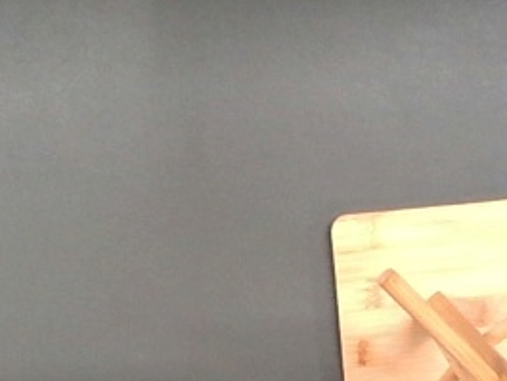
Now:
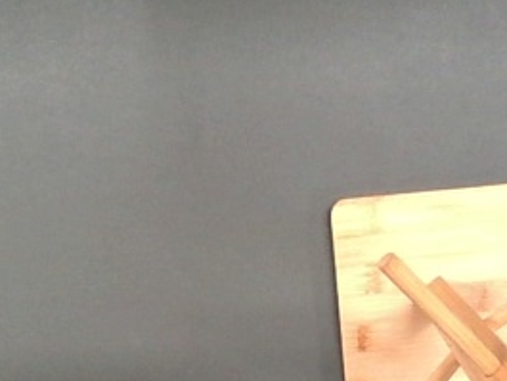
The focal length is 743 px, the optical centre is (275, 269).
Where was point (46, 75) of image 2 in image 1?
[51, 93]
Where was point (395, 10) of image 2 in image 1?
[394, 29]
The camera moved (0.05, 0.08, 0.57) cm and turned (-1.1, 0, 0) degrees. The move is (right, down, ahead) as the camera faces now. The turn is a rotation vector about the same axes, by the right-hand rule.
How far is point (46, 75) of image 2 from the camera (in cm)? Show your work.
Same point in image 1: (51, 93)
Lens distortion: small
Without the rotation = (51, 93) rotated by (1.1, 0, 0) degrees = (50, 78)
Disparity in x = 50 - 46 = 4 px, too small to triangulate
Depth ≈ 56.3 cm
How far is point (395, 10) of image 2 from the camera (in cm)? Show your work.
Same point in image 1: (394, 29)
Lens distortion: small
Without the rotation = (394, 29) rotated by (1.1, 0, 0) degrees = (395, 13)
Disparity in y = 13 - 10 = 3 px, too small to triangulate
Depth ≈ 54.5 cm
